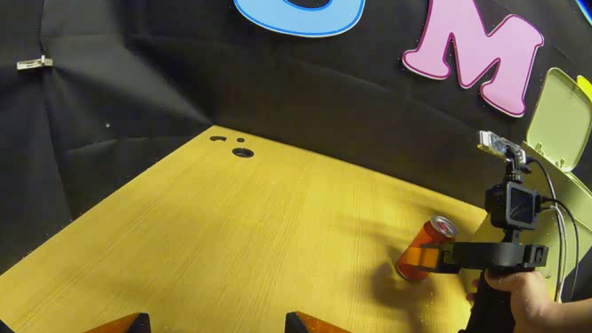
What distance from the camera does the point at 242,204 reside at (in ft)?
1.656

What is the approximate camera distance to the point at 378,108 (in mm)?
659

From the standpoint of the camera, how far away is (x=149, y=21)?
0.594m

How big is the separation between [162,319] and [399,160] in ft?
2.193

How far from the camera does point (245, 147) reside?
0.751 m

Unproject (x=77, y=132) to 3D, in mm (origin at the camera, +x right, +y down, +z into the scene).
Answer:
(-573, -124, 595)

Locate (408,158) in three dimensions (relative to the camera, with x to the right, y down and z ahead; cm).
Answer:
(29.9, -3.1, 71.4)

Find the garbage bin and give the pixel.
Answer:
[578,193]

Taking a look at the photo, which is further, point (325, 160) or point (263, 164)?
point (325, 160)

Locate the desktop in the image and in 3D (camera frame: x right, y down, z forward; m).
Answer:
[213, 255], at (-0.111, 0.142, 0.365)

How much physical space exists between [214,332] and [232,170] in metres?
0.417

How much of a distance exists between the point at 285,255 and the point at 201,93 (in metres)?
0.537

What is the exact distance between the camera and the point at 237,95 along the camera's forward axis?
70.5 cm

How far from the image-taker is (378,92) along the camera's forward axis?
63.5cm

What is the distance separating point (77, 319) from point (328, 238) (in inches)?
15.94

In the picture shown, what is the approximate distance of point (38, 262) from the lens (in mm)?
233

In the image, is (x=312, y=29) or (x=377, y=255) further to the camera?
(x=312, y=29)

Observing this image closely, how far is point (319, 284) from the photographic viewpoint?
0.374m

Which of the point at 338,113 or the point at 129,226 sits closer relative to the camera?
the point at 129,226
